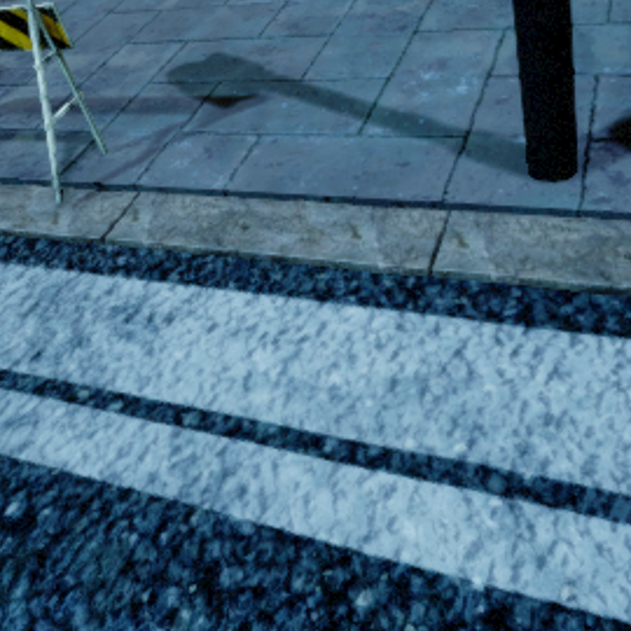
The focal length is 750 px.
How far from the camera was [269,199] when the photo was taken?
2686 mm

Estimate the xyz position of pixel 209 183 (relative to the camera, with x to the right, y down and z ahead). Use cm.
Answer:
(-41, -52, 280)

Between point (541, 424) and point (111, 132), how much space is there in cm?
229

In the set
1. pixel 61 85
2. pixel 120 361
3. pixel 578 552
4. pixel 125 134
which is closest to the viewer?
pixel 578 552

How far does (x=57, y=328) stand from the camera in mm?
2517

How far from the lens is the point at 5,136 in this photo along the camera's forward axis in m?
3.48

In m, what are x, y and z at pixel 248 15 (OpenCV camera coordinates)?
(-0.37, -1.64, 3.83)

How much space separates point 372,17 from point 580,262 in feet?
6.30

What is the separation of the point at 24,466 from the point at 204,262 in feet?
2.75

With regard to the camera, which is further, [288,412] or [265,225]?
[265,225]

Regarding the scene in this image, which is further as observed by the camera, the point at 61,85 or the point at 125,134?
the point at 61,85

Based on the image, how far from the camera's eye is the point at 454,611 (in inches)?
64.6

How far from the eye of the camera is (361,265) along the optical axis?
2.35m

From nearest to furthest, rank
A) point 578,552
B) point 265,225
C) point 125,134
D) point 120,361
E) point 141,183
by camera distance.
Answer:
point 578,552 < point 120,361 < point 265,225 < point 141,183 < point 125,134

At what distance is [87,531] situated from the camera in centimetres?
197

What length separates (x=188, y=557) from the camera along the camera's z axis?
1.86 m

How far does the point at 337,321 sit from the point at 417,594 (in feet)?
2.70

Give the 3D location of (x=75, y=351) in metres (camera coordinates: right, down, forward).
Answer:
(-0.75, 0.09, 2.42)

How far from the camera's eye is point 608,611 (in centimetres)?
157

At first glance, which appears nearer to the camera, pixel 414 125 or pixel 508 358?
pixel 508 358

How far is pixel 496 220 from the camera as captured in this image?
7.65 ft

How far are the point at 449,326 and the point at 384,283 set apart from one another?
0.27m

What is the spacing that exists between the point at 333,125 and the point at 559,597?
186 centimetres
